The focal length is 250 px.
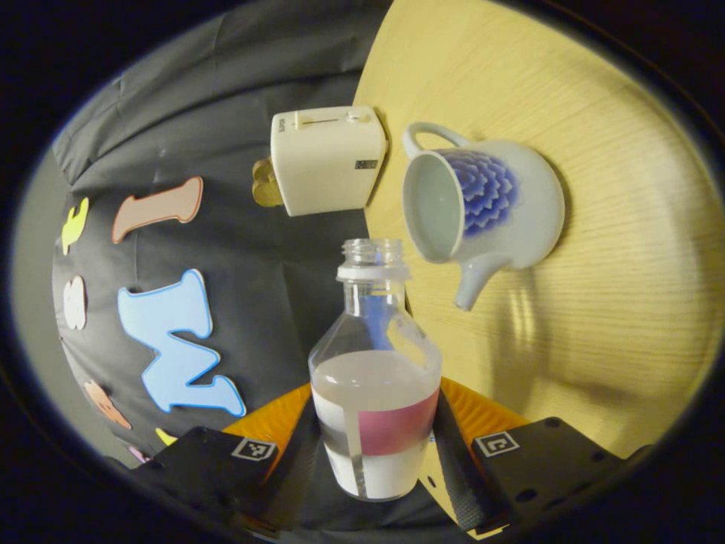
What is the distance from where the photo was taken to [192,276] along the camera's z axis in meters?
0.443

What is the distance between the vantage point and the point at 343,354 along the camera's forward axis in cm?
9.3

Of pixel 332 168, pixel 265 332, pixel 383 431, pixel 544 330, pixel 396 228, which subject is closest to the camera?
pixel 383 431

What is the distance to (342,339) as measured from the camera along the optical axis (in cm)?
9.8

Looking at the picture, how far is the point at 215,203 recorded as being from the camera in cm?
48.0

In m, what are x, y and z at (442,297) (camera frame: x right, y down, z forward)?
(0.097, 0.035, 0.281)

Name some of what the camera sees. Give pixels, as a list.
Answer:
- light wooden table [640, 265]

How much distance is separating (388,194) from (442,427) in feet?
1.225

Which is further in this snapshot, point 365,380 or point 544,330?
point 544,330

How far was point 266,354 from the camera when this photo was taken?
17.94 inches

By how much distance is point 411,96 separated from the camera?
210mm

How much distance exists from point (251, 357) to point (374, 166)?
0.476 metres

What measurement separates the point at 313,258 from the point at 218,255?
21.9 cm

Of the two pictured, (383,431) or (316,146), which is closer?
(383,431)

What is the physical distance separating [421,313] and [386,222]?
192 mm

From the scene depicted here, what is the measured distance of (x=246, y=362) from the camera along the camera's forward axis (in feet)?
1.459

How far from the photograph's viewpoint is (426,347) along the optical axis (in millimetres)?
98

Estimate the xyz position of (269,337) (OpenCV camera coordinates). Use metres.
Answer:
(-0.195, 0.154, 0.463)
